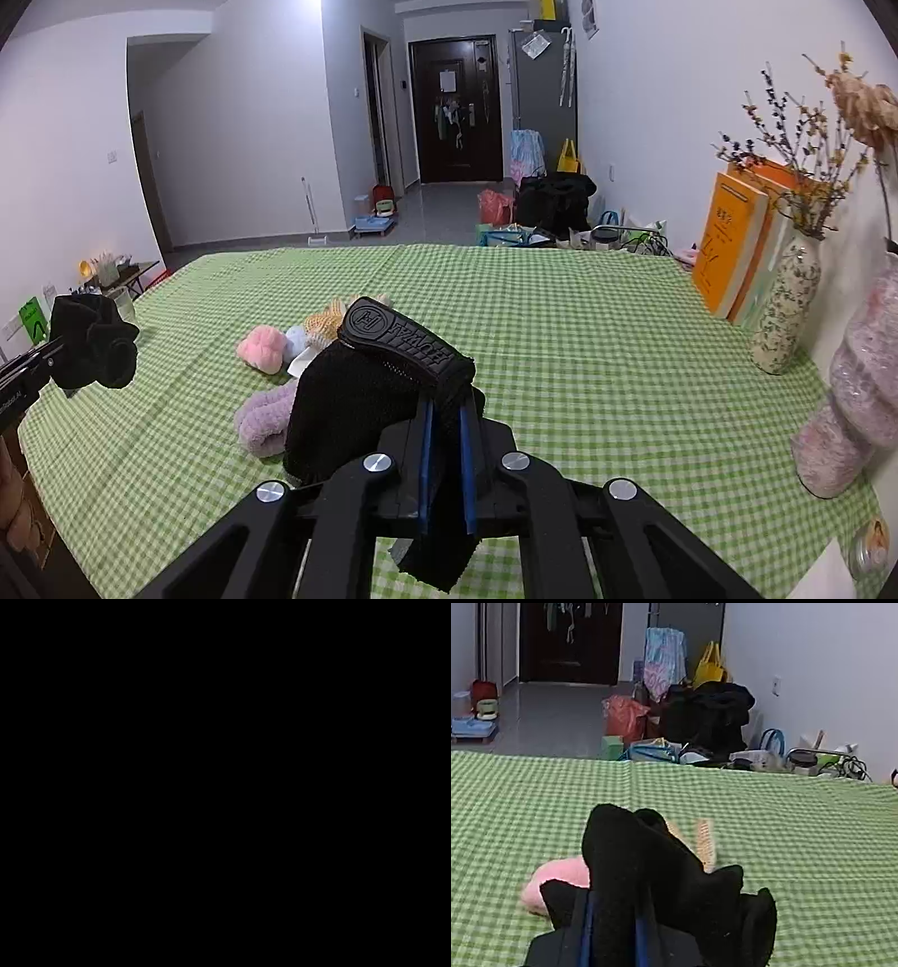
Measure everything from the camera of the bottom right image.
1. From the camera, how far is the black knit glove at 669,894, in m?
0.115 m
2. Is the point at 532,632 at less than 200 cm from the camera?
no
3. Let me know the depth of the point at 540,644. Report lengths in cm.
450.4 cm
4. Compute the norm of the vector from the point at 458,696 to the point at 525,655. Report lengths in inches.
78.8 in
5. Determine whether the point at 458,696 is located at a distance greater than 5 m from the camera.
no
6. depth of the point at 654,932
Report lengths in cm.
9.2 cm
